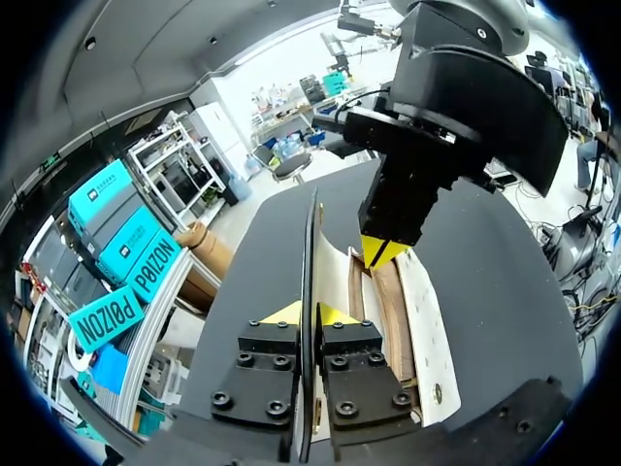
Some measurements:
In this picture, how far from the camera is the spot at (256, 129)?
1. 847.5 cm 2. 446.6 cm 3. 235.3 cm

2

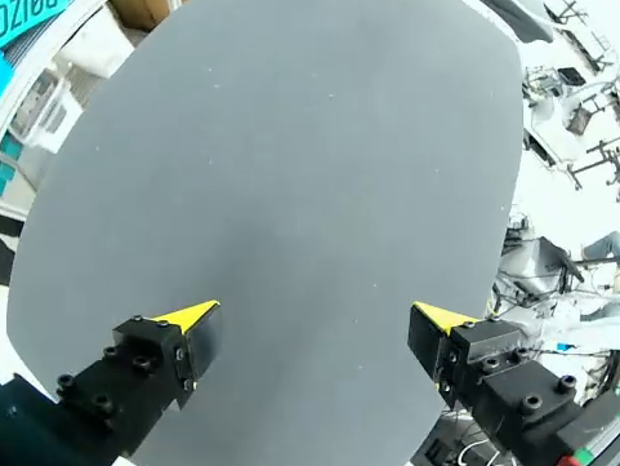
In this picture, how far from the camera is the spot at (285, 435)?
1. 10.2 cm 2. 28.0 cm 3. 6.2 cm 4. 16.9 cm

2

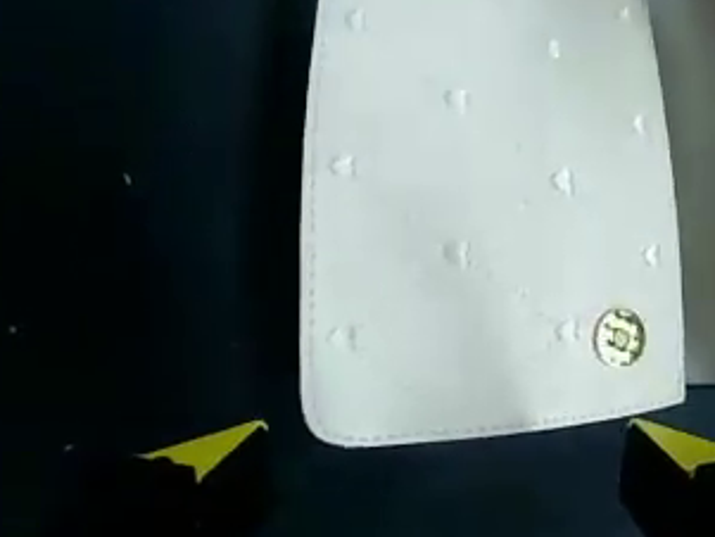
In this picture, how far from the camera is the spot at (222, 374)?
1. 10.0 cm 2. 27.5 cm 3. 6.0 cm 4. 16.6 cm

4

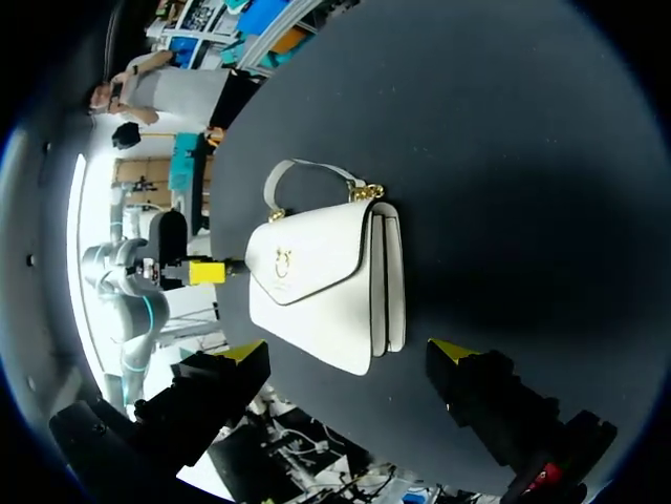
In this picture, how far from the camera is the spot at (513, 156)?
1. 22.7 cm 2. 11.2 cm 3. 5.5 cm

2

